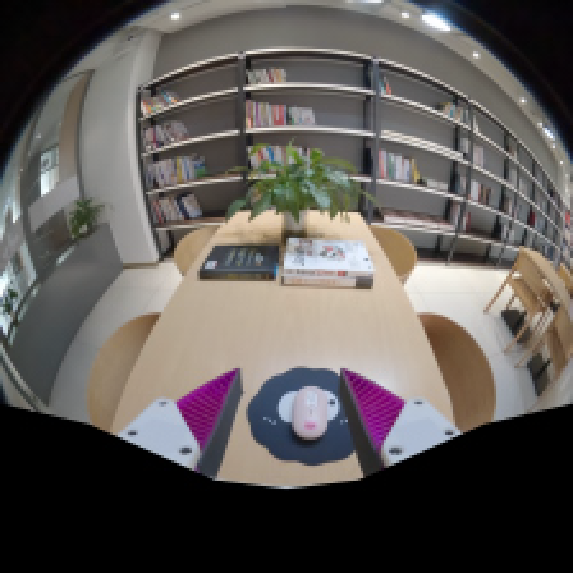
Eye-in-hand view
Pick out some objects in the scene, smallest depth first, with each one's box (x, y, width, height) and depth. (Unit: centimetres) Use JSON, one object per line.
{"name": "pink computer mouse", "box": [292, 386, 35, 54], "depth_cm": 32.6}
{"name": "black mouse pad", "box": [248, 368, 105, 98], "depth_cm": 35.2}
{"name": "wooden table", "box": [113, 212, 340, 274], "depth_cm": 51.3}
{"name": "white book", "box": [281, 276, 92, 13], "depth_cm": 63.3}
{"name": "white book", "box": [284, 238, 89, 38], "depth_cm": 67.8}
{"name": "green potted plant", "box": [225, 143, 151, 95], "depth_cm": 70.1}
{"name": "black book", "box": [200, 246, 79, 35], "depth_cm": 70.3}
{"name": "wooden chair", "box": [371, 225, 46, 59], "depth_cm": 96.8}
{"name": "wooden chair", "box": [174, 225, 43, 51], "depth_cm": 98.7}
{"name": "white book", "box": [182, 194, 20, 23], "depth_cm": 203.5}

